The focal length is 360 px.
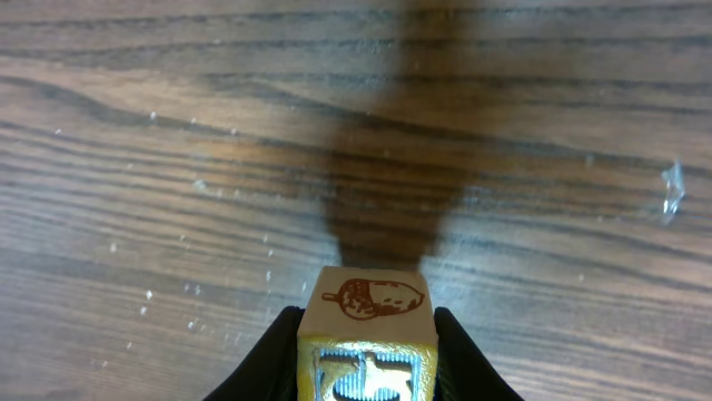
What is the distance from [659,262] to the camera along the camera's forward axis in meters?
0.098

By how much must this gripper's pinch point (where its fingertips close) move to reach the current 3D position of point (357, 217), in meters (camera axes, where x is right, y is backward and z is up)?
(0.001, -0.012, 0.029)

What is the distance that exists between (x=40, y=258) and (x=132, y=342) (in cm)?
5.0

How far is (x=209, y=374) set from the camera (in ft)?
0.523

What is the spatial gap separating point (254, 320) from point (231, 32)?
0.100m

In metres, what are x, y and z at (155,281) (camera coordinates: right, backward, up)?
(-0.076, -0.136, -0.030)

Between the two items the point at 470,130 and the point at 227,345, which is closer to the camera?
the point at 470,130

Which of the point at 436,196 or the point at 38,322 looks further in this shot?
the point at 38,322

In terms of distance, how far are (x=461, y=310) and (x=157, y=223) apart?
10.5cm

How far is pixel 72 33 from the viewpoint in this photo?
95 millimetres

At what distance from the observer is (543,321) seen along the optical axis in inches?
4.50

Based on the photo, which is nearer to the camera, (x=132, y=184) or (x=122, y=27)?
(x=122, y=27)

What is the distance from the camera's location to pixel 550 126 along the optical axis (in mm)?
86

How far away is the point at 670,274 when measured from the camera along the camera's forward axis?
0.099 m

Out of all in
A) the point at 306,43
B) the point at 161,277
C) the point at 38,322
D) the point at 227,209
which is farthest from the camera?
the point at 38,322

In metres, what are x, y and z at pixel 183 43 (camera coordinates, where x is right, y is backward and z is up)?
(-0.044, -0.091, 0.040)

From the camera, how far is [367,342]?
0.073 m

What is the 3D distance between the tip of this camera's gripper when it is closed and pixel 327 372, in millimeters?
21

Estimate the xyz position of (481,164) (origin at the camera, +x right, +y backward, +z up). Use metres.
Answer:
(0.032, -0.093, 0.010)

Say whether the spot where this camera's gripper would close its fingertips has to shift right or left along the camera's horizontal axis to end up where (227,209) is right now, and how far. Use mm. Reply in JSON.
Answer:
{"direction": "left", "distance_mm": 40}

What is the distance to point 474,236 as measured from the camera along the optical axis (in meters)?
0.104

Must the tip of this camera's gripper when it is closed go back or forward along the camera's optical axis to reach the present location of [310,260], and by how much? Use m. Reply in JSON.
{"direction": "forward", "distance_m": 0.023}

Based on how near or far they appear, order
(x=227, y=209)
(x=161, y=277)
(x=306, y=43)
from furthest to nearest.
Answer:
(x=161, y=277) > (x=227, y=209) > (x=306, y=43)

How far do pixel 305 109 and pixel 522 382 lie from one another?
0.120 metres

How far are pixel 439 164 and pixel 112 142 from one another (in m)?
0.097

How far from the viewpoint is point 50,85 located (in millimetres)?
103

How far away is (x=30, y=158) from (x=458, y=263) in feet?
0.466
